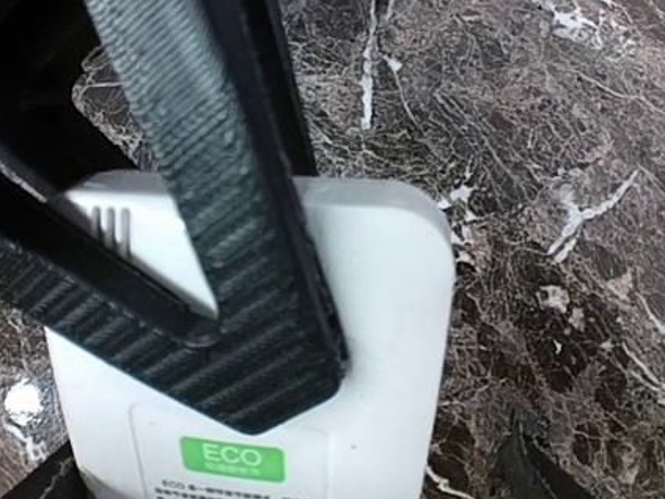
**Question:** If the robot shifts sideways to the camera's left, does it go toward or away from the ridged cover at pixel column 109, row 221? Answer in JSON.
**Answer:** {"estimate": "toward"}

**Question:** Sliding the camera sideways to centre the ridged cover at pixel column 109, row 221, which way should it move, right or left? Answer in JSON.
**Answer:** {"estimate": "left"}

